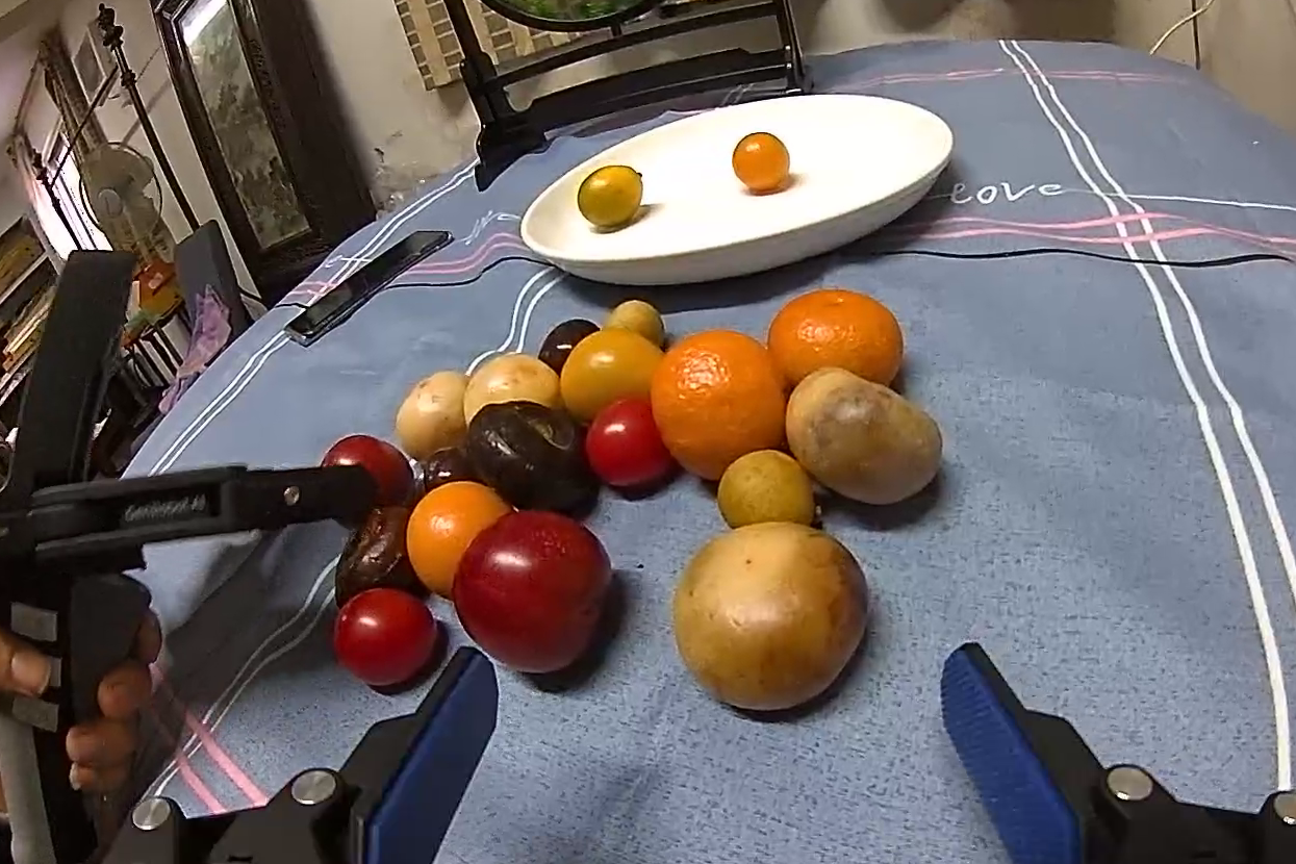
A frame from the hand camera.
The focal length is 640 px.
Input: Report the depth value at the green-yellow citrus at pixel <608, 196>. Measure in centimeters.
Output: Maybe 35.2 centimeters.
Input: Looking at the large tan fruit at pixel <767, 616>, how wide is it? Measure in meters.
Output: I'd put it at 0.044 meters.
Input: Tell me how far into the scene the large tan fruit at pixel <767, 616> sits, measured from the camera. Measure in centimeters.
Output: 13.1 centimeters from the camera.
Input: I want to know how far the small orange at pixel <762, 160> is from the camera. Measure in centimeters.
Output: Looks like 34.2 centimeters.
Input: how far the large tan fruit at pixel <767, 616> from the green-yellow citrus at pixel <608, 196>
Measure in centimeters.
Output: Straight line: 30.7 centimeters.
